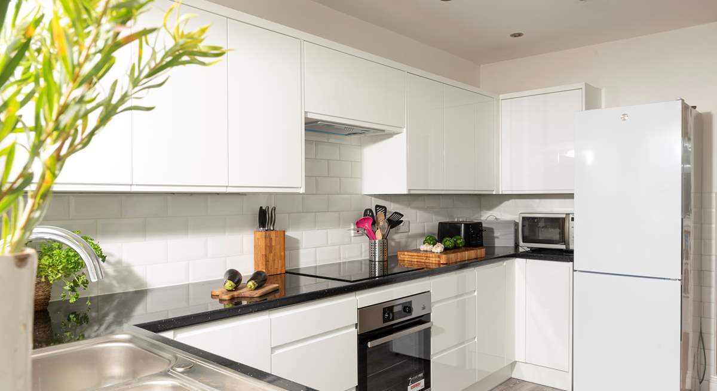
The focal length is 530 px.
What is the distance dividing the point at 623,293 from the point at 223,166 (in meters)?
2.59

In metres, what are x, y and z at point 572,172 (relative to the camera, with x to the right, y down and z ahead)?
(1.60, -0.17, 3.93)

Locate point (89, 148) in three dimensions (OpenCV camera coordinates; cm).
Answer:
(-97, -17, 190)

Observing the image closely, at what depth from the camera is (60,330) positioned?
5.25 ft

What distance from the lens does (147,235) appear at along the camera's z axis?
2.42 m

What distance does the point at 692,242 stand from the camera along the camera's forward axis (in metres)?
3.32

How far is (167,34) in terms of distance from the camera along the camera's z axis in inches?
75.2

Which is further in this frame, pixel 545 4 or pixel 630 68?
pixel 630 68

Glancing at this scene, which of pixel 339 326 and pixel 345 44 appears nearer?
pixel 339 326

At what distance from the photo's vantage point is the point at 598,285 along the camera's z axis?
3406 mm

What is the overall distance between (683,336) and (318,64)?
2.69 metres

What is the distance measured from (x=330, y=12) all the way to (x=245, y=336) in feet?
7.20

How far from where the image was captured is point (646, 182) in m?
3.24

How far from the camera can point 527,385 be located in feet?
12.5

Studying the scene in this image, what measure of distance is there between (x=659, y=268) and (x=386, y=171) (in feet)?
5.79

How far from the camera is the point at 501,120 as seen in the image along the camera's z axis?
431cm

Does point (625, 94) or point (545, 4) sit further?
point (625, 94)

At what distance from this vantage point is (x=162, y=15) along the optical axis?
2.04 metres

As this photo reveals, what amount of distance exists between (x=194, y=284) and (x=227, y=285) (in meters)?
0.41

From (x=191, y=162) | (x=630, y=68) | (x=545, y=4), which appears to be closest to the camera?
(x=191, y=162)

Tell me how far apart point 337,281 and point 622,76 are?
2937 mm

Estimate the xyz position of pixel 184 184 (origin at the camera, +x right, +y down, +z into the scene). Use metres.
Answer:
(-0.73, -0.05, 2.19)

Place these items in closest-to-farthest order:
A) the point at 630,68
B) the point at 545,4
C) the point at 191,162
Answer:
1. the point at 191,162
2. the point at 545,4
3. the point at 630,68
